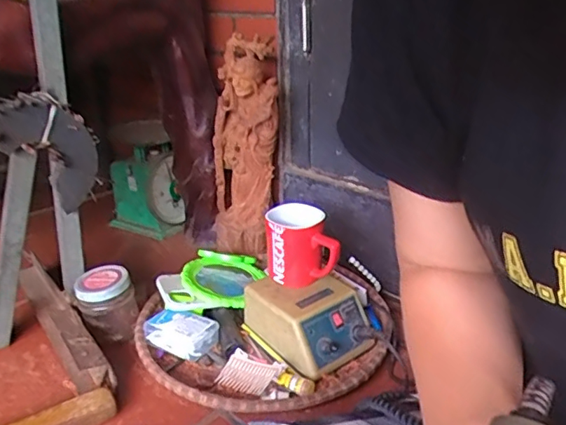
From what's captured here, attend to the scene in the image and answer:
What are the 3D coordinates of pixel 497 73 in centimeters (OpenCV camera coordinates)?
(8.6, -5.6, 21.6)

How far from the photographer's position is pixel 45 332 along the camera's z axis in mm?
736

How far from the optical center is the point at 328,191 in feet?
2.78

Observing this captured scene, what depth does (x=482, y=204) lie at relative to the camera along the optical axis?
25.0cm

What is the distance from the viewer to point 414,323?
35.6 cm

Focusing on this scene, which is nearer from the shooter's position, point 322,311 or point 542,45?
point 542,45

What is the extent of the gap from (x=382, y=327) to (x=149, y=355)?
30.7 cm

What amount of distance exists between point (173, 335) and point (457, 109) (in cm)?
52.8

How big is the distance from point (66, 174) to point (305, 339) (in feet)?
1.14

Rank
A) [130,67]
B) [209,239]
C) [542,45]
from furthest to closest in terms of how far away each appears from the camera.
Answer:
1. [209,239]
2. [130,67]
3. [542,45]

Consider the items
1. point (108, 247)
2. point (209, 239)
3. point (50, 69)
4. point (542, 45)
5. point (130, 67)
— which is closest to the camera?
point (542, 45)

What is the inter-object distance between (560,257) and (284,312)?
48.0 cm

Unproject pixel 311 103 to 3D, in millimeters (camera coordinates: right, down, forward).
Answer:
(44, -171, 841)

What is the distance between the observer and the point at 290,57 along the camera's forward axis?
2.736 feet

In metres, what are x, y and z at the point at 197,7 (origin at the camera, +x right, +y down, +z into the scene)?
(-0.132, -0.314, 0.824)

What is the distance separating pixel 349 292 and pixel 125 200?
51.4 cm

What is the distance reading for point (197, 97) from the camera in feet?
2.76

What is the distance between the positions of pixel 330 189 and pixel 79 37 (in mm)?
415

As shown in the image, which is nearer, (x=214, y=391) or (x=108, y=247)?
(x=214, y=391)

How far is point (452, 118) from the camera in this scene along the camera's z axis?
246mm

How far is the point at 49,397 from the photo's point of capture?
2.078 feet

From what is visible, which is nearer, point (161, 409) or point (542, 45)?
point (542, 45)

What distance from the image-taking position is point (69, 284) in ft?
2.38
